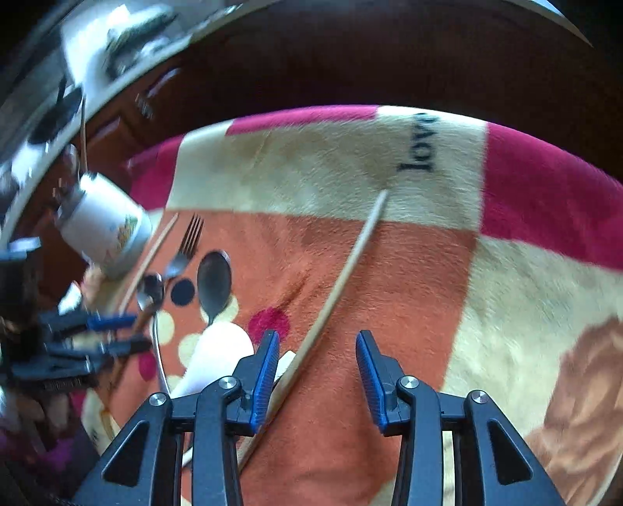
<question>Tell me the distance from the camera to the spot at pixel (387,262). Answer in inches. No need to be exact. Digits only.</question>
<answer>6</answer>
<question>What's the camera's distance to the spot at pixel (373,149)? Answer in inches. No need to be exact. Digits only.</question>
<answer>6</answer>
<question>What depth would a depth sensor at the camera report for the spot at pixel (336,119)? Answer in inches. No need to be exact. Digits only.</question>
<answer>6</answer>
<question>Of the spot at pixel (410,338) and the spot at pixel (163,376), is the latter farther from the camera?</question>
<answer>yes</answer>
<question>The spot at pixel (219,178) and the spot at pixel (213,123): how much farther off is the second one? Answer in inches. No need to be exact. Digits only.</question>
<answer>26</answer>
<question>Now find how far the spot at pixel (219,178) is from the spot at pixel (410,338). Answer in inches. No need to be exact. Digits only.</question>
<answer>9</answer>
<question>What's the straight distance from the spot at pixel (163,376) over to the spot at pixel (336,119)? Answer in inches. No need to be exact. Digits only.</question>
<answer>10</answer>
